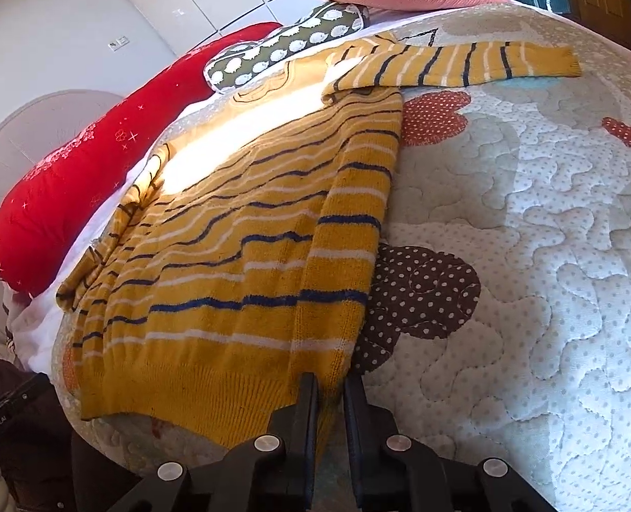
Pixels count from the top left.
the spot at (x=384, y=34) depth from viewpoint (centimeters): 36.0
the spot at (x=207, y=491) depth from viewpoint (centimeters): 5.6
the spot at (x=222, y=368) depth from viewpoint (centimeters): 15.2
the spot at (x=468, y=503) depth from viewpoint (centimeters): 5.1
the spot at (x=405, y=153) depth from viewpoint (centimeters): 20.5
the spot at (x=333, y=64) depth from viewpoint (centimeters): 35.4
